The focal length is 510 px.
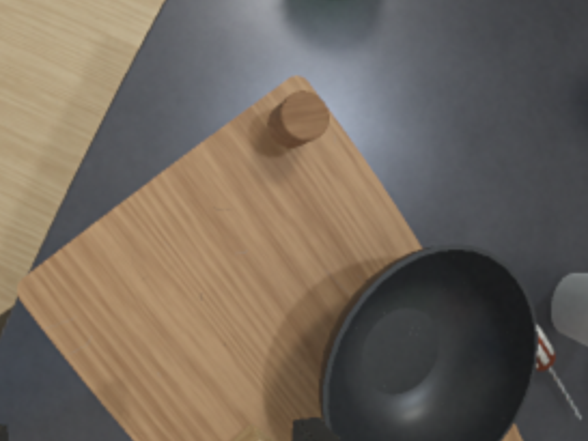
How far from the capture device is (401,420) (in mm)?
339

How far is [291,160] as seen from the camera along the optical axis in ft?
1.06

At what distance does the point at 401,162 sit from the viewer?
1.139ft

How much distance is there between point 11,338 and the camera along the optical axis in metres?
0.28

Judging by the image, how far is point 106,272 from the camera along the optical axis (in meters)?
0.29

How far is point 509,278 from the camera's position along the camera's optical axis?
0.31m

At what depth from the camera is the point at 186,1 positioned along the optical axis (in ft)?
1.00

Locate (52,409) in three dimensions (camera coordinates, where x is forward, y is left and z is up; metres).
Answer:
(0.287, 0.152, -0.127)

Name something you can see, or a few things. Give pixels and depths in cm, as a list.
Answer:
- bowl [429,364]: 35.1 cm
- cylinder [298,119]: 28.6 cm

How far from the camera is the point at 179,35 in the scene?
30.5 centimetres

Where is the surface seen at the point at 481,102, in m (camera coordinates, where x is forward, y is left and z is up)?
(0.366, -0.147, 0.087)
